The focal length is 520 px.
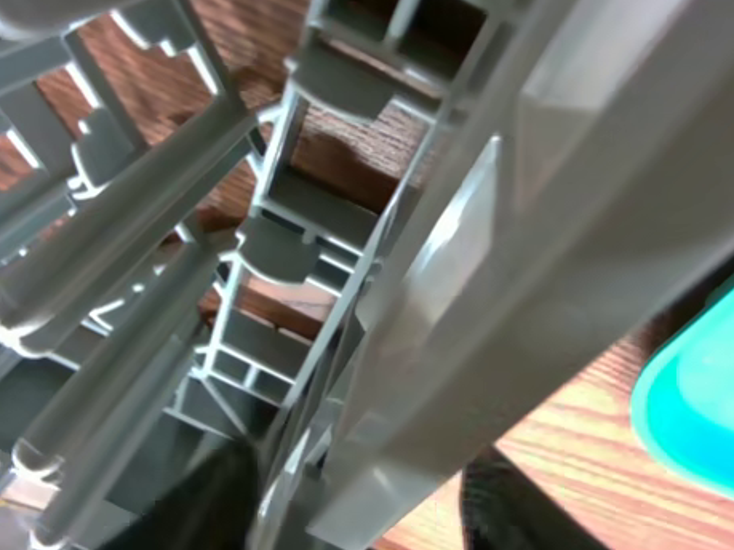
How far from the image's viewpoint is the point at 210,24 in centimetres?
13.4

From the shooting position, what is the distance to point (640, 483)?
0.691 feet

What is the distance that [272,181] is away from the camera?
0.147 m

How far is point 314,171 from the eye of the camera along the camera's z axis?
0.154m

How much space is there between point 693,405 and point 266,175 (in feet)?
0.519

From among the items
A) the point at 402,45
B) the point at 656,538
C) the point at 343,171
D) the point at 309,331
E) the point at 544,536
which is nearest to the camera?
the point at 544,536

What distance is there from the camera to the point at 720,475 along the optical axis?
17.5cm

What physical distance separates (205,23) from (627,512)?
0.247 metres

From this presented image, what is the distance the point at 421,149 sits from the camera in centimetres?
13.5

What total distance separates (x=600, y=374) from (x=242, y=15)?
15.8 centimetres

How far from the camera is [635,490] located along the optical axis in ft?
0.704

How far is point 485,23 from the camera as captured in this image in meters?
0.112

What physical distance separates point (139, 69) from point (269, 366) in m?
0.108

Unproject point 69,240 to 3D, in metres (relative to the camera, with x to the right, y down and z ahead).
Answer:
(-0.049, -0.006, 0.085)

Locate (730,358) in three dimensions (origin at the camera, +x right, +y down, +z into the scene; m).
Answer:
(0.111, 0.026, 0.159)

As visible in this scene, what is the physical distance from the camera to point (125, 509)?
8.18 inches

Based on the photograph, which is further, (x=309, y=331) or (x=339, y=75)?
(x=309, y=331)

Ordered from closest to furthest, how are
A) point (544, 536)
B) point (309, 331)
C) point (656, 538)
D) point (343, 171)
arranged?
point (544, 536) → point (343, 171) → point (309, 331) → point (656, 538)

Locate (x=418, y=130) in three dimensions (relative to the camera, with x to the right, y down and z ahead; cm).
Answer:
(1.3, -3.8, 13.7)

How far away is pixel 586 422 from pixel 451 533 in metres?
0.124

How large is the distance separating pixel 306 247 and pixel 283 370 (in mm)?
62

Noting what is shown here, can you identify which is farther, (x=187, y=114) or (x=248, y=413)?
(x=248, y=413)

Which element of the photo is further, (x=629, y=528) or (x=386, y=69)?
(x=629, y=528)
